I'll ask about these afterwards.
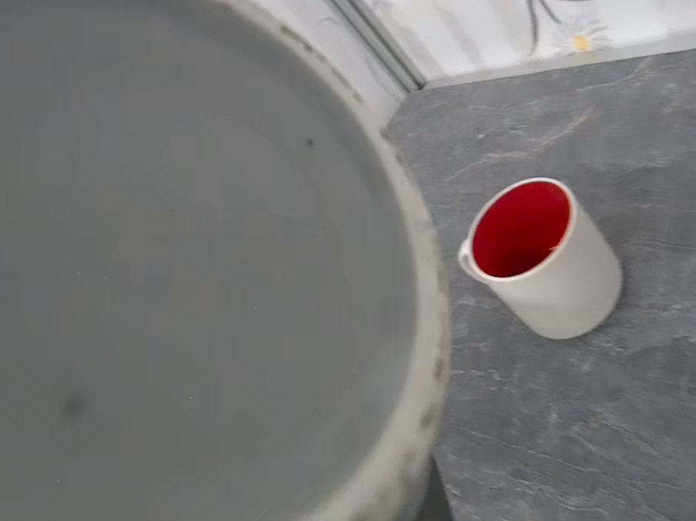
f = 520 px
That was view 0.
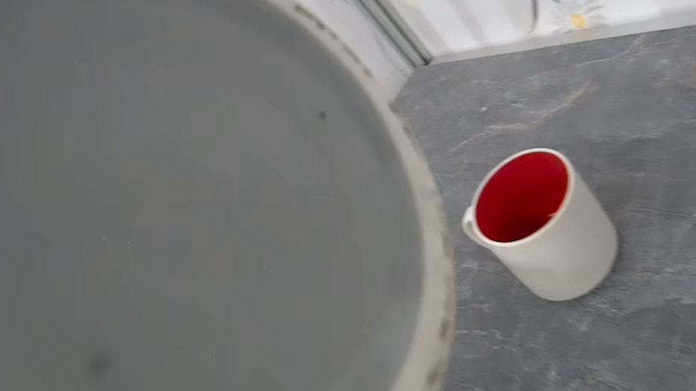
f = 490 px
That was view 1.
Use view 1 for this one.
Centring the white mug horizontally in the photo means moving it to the left.
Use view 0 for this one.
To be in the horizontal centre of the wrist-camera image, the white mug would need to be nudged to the left.
